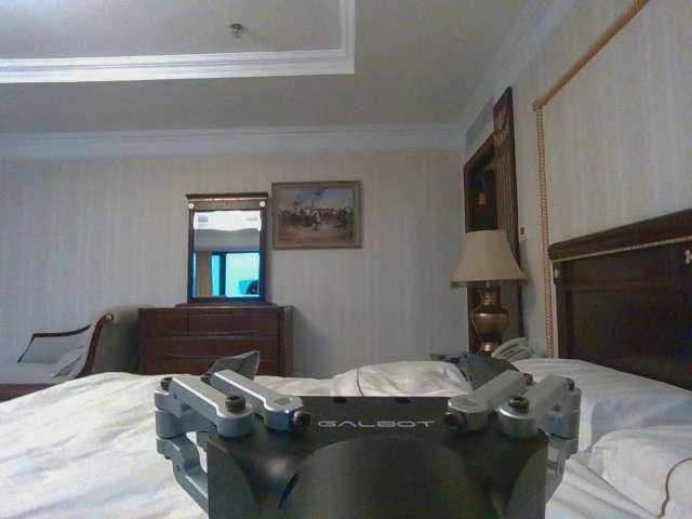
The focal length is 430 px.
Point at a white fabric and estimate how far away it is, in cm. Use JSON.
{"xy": [619, 400], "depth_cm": 110.7}
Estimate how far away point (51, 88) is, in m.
3.050
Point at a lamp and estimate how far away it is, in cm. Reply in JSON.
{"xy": [487, 262], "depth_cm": 233.5}
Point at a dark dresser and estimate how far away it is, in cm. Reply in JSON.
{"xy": [184, 337], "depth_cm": 327.4}
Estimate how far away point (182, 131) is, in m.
3.868
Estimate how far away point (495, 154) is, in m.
2.924
